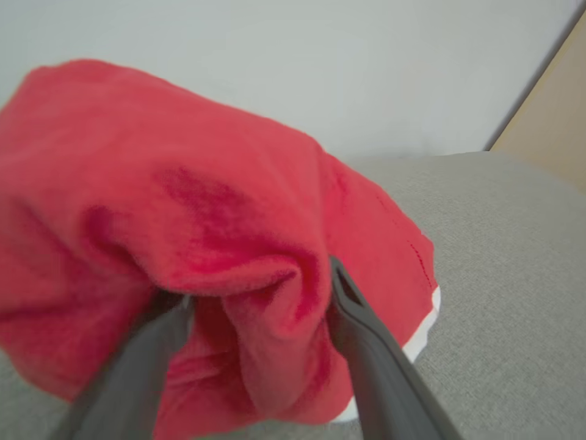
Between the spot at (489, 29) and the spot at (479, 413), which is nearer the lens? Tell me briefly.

The spot at (479, 413), I think.

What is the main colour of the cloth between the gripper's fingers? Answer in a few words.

Bright red

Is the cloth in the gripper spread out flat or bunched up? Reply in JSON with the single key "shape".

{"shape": "bunched up"}

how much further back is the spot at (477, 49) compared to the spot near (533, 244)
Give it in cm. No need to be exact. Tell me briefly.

It's 33 cm deeper.

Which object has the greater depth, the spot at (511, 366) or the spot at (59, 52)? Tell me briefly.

The spot at (59, 52).

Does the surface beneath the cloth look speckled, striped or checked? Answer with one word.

Speckled

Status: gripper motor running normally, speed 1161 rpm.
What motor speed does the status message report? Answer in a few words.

1161 rpm

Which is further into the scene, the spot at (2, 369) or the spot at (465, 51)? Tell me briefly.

That's the spot at (465, 51).

